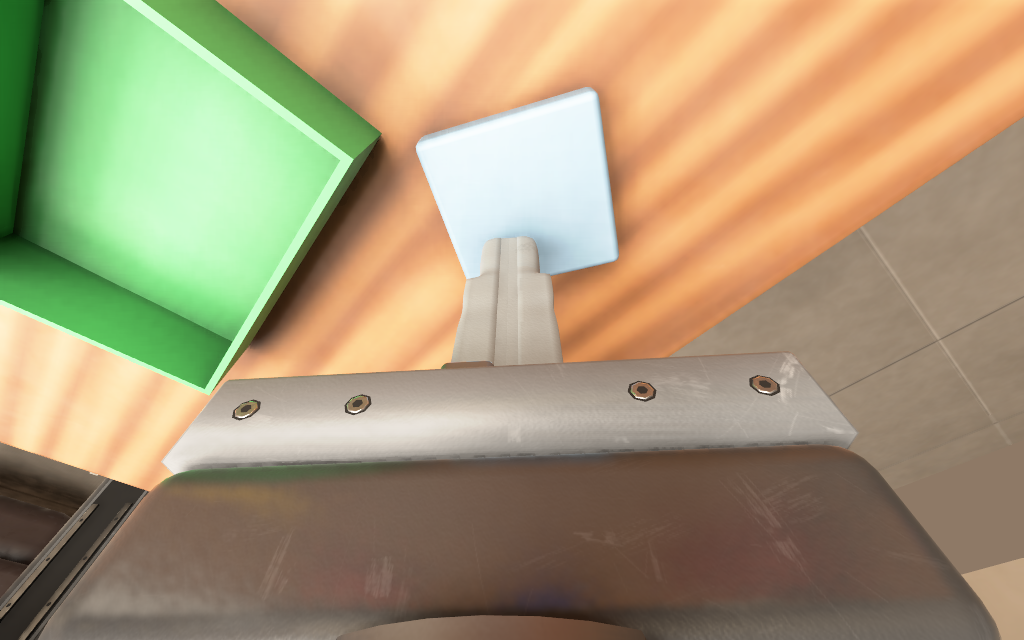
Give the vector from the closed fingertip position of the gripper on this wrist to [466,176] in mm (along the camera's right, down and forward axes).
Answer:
(-17, -31, -7)

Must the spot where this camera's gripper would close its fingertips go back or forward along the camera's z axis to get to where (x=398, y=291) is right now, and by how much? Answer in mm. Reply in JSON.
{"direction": "forward", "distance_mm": 41}

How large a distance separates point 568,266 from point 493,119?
6.6 centimetres

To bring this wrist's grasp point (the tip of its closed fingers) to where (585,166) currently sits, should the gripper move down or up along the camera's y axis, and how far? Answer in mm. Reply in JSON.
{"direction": "up", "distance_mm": 33}

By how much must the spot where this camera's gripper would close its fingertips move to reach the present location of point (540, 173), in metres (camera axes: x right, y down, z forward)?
(0.011, -0.031, -0.008)

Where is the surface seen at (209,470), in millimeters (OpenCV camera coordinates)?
(-48, 24, 65)

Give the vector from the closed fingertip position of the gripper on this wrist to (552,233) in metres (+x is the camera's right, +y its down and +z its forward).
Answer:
(0.017, -0.012, 0.006)

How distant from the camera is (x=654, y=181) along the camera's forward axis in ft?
0.556

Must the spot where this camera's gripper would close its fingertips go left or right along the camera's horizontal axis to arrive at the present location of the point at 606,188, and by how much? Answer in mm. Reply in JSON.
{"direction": "right", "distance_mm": 37}

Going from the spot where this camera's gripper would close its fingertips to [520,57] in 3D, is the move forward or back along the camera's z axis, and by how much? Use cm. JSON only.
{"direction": "back", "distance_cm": 1.9}

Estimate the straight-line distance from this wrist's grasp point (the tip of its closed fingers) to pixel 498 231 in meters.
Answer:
0.015

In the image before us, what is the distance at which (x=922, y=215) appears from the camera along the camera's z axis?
3.385 ft

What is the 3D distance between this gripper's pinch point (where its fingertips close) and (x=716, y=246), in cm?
9.7

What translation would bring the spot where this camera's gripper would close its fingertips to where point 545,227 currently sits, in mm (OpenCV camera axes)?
(14, -14, 5)

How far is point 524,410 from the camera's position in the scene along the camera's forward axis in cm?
7.0

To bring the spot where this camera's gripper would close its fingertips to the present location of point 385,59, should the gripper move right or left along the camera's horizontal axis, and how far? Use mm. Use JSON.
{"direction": "left", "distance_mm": 44}

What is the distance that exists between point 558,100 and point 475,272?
0.244ft

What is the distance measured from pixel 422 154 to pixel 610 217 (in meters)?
0.076

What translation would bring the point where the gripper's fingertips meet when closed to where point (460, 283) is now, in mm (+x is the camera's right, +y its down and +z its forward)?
(-25, 6, 38)

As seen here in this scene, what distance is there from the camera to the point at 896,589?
4.5cm
